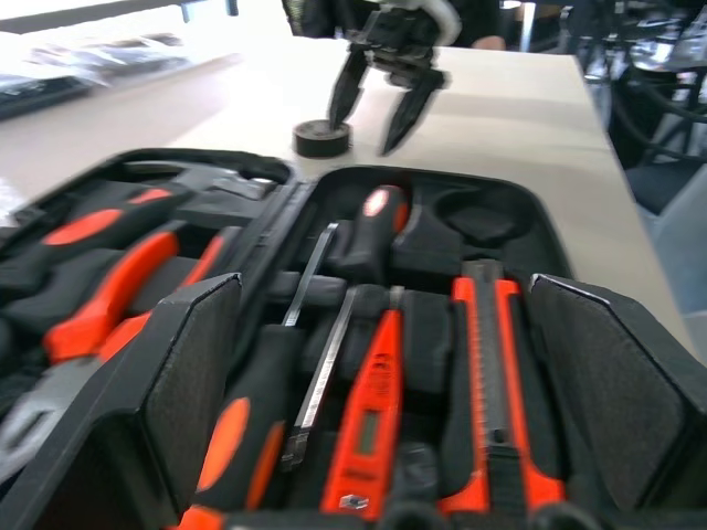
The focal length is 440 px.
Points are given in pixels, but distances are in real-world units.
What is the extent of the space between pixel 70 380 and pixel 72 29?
676mm

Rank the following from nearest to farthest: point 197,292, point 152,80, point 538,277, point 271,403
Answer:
point 197,292
point 538,277
point 271,403
point 152,80

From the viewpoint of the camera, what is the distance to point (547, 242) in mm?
220

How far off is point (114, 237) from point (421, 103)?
23.2cm

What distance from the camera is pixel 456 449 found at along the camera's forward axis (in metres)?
0.14

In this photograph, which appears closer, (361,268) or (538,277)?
(538,277)

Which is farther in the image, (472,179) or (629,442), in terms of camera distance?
(472,179)

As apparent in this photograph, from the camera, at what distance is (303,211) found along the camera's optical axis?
0.25m

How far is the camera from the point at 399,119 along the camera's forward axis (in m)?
0.33

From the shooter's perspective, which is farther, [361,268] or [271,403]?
[361,268]

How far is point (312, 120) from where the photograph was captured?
0.40m

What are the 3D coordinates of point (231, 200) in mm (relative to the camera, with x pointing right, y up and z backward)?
(-73, 40, -263)

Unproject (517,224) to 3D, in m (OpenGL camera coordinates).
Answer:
(0.096, 0.024, -0.250)

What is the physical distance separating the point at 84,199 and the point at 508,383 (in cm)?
25.5

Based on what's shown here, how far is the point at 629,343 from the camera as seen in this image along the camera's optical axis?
2.73 inches

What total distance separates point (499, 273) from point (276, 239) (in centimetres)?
11.2

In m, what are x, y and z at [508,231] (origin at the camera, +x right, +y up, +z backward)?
(0.090, 0.020, -0.249)

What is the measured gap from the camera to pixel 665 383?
0.201ft

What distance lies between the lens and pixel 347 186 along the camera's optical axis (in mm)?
284

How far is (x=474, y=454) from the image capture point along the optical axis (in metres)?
0.14

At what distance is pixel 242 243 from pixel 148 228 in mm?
64

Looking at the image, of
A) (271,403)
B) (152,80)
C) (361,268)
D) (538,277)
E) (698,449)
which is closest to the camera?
(698,449)

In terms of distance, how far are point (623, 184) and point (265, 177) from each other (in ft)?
0.89
